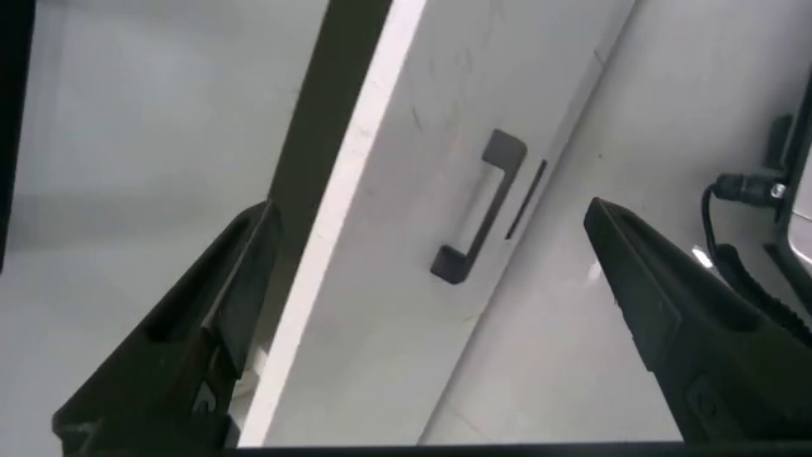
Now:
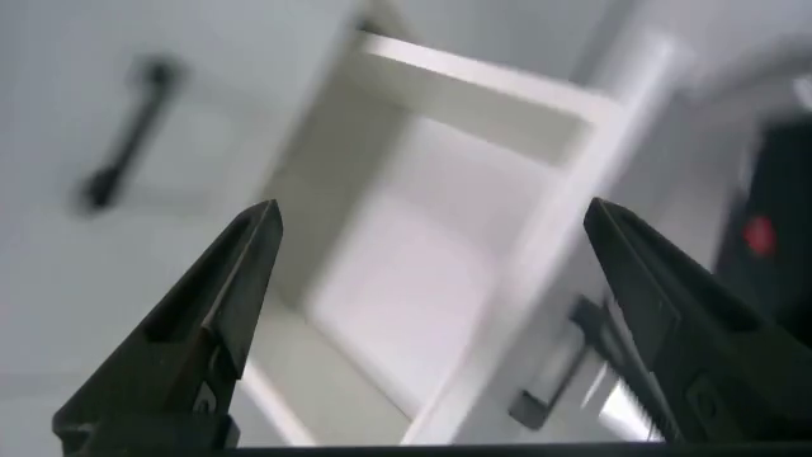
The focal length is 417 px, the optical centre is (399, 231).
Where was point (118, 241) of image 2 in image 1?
[45, 335]
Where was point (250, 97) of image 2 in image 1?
[188, 20]
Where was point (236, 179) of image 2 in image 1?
[214, 178]
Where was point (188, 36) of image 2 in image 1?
out of view
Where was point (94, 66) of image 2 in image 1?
out of view
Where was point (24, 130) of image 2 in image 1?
out of view
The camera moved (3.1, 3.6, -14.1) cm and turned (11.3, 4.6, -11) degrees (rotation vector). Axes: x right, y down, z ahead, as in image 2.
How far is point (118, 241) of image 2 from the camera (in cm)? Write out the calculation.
Match in image 1: (45, 335)
Lens distortion: small
Without the rotation = (45, 335) rotated by (-11.3, -4.6, 11) degrees = (-65, 355)
Parallax in x = -65 - 118 = -183 px
Pixels from centre = -65 - 399 = -464 px
Depth = (focal length * move right - pixels from centre * move ahead) / parallax = (417 * 3.1 - (-464) * (-14.1)) / (-183) = (1292.7 - 6542.4) / (-183) = -5249.7 / (-183) = 28.7 cm
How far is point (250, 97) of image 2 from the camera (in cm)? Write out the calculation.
Match in image 1: (188, 20)
Lens distortion: small
Without the rotation = (188, 20) rotated by (-11.3, -4.6, 11) degrees = (200, 72)
Parallax in x = 200 - 250 = -50 px
Pixels from centre = 200 - 399 = -199 px
Depth = (focal length * move right - pixels from centre * move ahead) / parallax = (417 * 3.1 - (-199) * (-14.1)) / (-50) = (1292.7 - 2805.9) / (-50) = -1513.2 / (-50) = 30.3 cm
